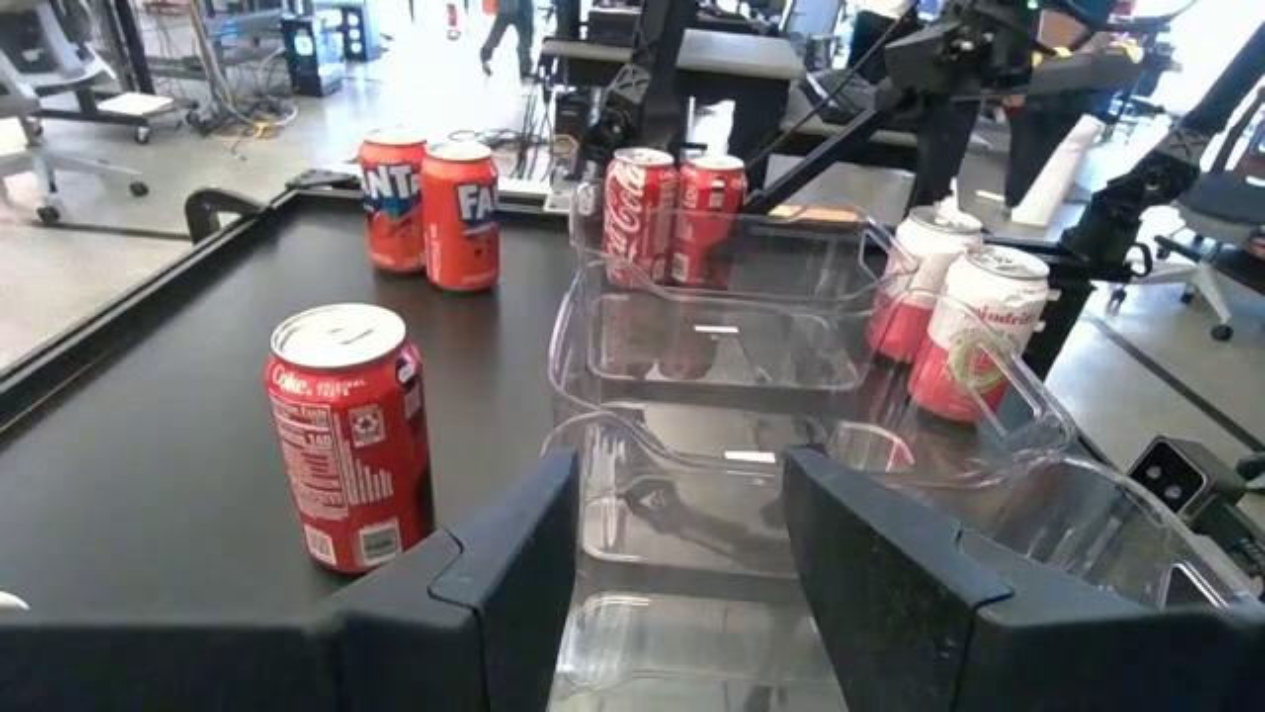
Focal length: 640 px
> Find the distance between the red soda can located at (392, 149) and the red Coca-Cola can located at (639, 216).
Approx. 0.228 m.
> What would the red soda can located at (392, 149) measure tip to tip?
Approx. 0.128 m.
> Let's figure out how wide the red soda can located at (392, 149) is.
Approx. 0.053 m.
